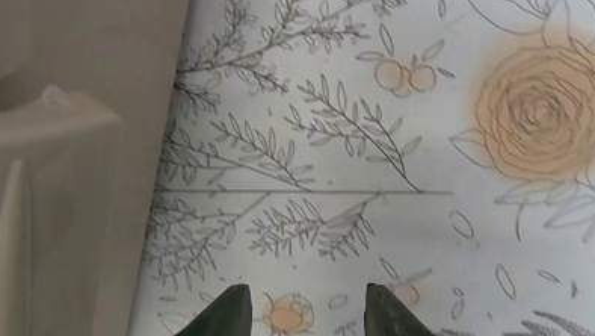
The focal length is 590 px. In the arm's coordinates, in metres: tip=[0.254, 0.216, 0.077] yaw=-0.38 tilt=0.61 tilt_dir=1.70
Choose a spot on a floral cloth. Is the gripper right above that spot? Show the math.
Floral cloth: pixel (487, 85)
Spot straight below the gripper: (366, 219)
Offset right in the image ≈ 0.036 m
Offset up in the image ≈ 0.048 m
Image right, in the arm's axes = (cos(yaw), sin(yaw)) = (cos(-0.38), sin(-0.38)) = (0.929, -0.371)
Image up, in the arm's axes = (-sin(yaw), cos(yaw)) = (0.371, 0.929)
Move = offset right × image right + offset up × image up = 0.036 × (0.929, -0.371) + 0.048 × (0.371, 0.929) = (0.051, 0.031) m
New position = tip + move = (0.254, 0.216) + (0.051, 0.031) = (0.305, 0.247) m
Distance to move = √(0.051² + 0.031²) = 0.060 m
Lined up (within 0.02 m)? 0.060 ≥ 0.02, so no
